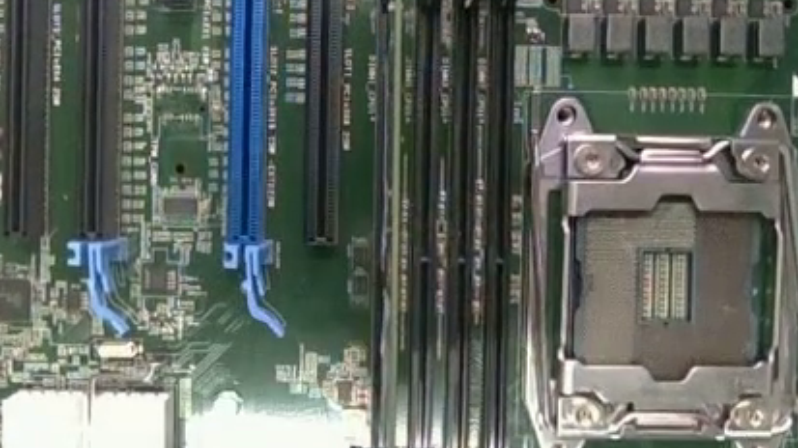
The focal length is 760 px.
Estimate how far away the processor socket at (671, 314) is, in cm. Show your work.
Actual span ≈ 8.3 cm
Edge pixels: (670, 436), (673, 137)
Span in pixels = √((673 - 670)² + (436 - 137)²) = 299 px
Distance from the camera = focal length × actual span / span in pixels = 760 × 8.3 / 299 = 21.1 cm
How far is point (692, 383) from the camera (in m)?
0.21
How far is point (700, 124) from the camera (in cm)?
21.2
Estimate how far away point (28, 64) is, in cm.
20.6
